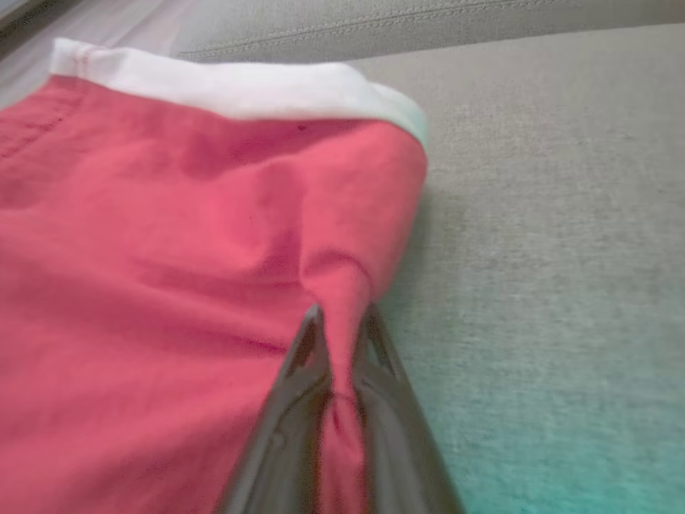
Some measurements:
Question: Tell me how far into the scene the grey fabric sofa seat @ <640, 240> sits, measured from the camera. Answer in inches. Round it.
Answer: About 4 inches from the camera.

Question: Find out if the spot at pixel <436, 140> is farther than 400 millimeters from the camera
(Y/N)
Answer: N

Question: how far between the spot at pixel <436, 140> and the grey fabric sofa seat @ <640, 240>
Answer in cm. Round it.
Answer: Somewhere around 8 centimeters.

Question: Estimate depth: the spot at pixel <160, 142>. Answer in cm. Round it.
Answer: Around 15 centimeters.

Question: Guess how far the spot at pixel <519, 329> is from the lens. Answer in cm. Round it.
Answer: 10 centimeters from the camera.

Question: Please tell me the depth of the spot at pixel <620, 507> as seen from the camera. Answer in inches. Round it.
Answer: It's 3 inches away.

